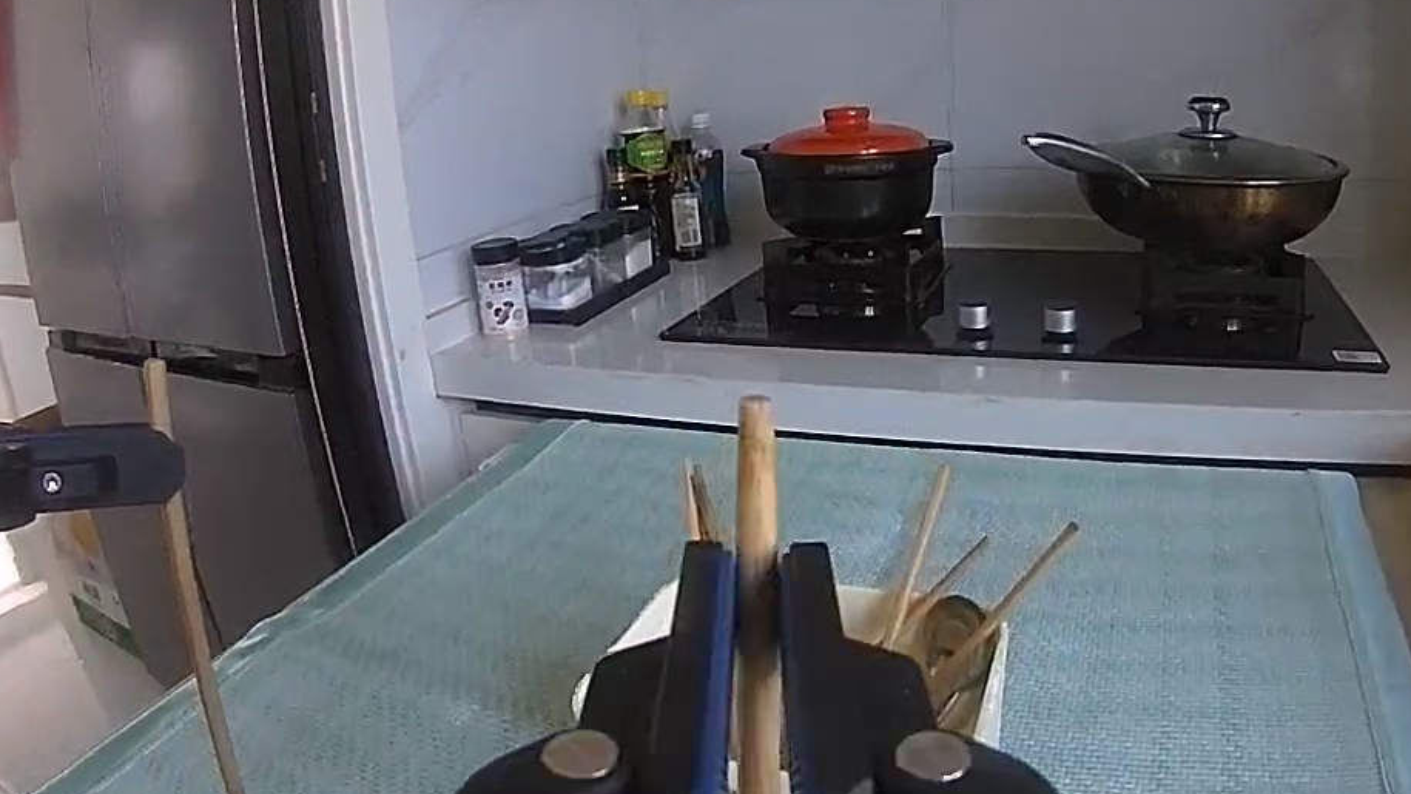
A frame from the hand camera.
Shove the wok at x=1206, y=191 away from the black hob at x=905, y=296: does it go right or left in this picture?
right
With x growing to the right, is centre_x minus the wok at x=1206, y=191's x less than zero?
yes
